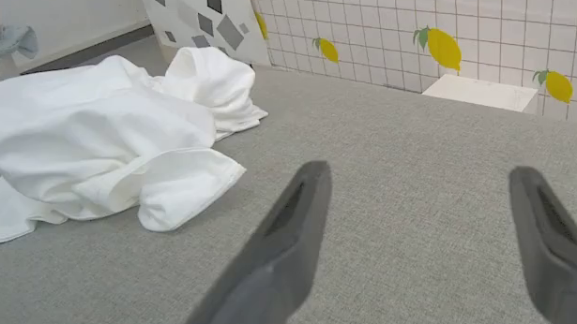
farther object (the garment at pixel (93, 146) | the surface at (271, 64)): the surface at (271, 64)
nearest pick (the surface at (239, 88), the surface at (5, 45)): the surface at (239, 88)
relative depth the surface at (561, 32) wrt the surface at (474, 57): -160 mm
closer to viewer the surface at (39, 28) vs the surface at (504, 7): the surface at (504, 7)
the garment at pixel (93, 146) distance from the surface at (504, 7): 770 mm
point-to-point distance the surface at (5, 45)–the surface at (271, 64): 705 mm
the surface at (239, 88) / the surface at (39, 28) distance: 1780 mm
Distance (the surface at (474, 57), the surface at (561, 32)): 195 mm
